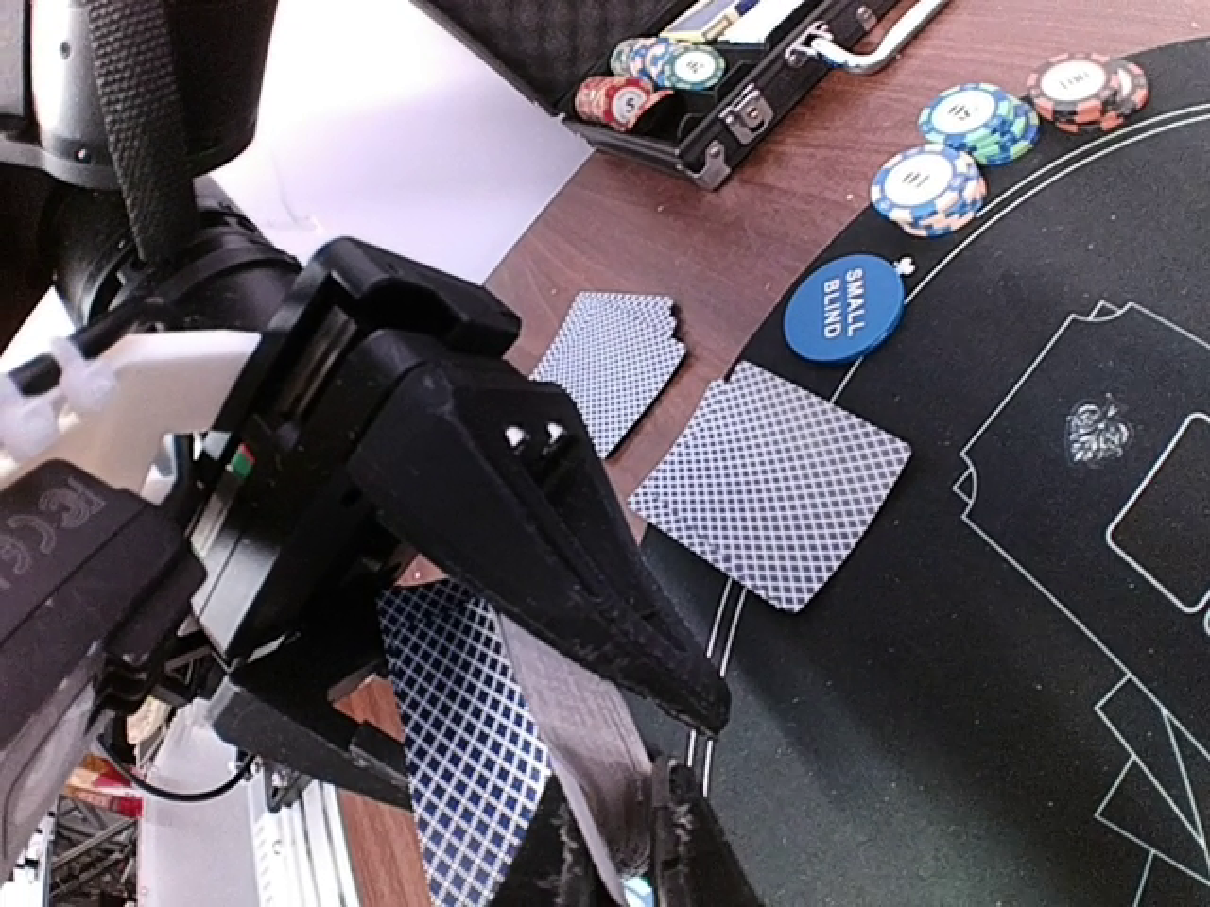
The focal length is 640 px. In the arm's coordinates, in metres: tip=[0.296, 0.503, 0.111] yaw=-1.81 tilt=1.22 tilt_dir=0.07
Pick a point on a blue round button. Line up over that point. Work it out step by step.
Blue round button: at (842, 312)
Where the gripper would land: (625, 791)
Gap right in the picture ≈ 0.040 m
Gap up in the picture ≈ 0.160 m
Picture right, in the arm's axes = (cos(yaw), sin(yaw)) = (cos(-1.81), sin(-1.81)) = (-0.237, -0.972)
Picture up, in the arm's axes = (-sin(yaw), cos(yaw)) = (0.972, -0.237)
Move = gap right × picture right + gap up × picture up = 0.040 × (-0.237, -0.972) + 0.160 × (0.972, -0.237) = (0.146, -0.077) m
New position = tip + move = (0.296, 0.503) + (0.146, -0.077) = (0.442, 0.426) m
Distance to move = √(0.146² + (-0.077)²) = 0.165 m
Lined up before the move (within 0.02 m)? 0.165 ≥ 0.02, so no
